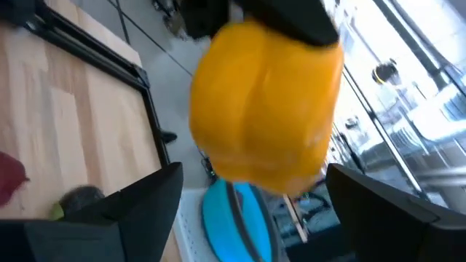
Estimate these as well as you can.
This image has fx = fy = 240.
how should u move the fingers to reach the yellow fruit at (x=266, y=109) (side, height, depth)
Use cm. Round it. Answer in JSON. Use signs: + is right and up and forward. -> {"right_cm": 0, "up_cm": 3, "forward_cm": 0}
